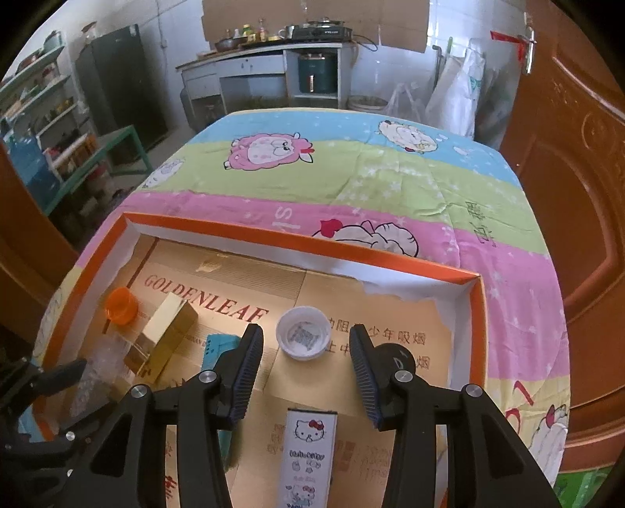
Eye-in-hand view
**Question:** Between the Hello Kitty box @ (308, 457) and the white cap @ (303, 337), which is nearer the lens?
**Answer:** The Hello Kitty box.

**Question:** i need the depth for pixel (439, 131)
Measure in centimeters.
**Answer:** About 31.6 cm.

**Question:** Give an estimate of the distance between the Hello Kitty box @ (308, 457) and the white cap @ (303, 337). Measure in centimeters.
**Answer:** About 6.8 cm.

**Question:** Tell me the distance from the camera to pixel (186, 173). Measure in centimeters.
**Answer:** About 26.7 cm.

**Question:** What's the as-the-crow-flies distance from pixel (110, 210) to pixel (378, 267)? Measure in centimeters.
**Answer:** About 173.0 cm.

**Question:** Work out which of pixel (110, 210) and pixel (378, 267) is closer to the camera.
**Answer:** Pixel (378, 267).

